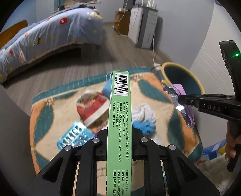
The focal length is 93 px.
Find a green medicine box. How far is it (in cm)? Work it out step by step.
Position in the image: (120, 120)
Edge pixels: (107, 133), (132, 133)
Size in pixels = 132 - 107 = 25 px
Real size ≈ 2.0 cm
Depth = focal length × real size / size in pixels = 93 × 2.0 / 25 = 7.4 cm
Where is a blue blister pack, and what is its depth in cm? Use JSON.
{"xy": [75, 137], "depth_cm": 19.6}
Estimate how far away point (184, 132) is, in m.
0.221
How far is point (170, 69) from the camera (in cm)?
42.0
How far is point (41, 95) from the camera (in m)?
0.252
